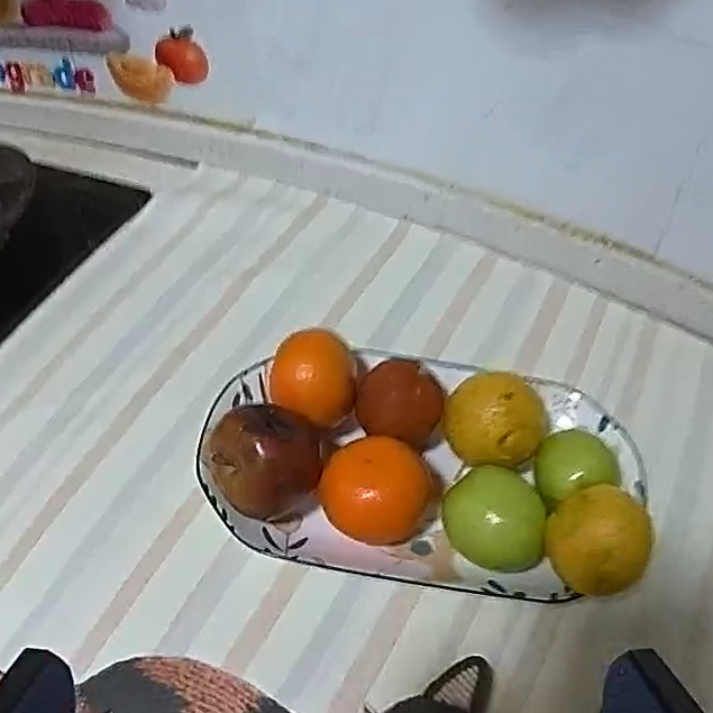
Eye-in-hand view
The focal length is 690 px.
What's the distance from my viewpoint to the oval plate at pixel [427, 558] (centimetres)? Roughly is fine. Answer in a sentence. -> In camera coordinates, the oval plate at pixel [427, 558] has a depth of 40cm.
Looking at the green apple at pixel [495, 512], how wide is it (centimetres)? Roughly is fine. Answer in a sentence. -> Measured across, the green apple at pixel [495, 512] comes to 6cm.
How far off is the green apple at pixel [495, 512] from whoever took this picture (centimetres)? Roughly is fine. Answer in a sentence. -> In camera coordinates, the green apple at pixel [495, 512] has a depth of 36cm.
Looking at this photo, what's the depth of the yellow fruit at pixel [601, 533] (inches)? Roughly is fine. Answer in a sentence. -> The range from the camera to the yellow fruit at pixel [601, 533] is 13in.
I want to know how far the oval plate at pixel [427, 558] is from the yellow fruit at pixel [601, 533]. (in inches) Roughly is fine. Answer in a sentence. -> Going straight from the oval plate at pixel [427, 558] to the yellow fruit at pixel [601, 533] covers 4in.
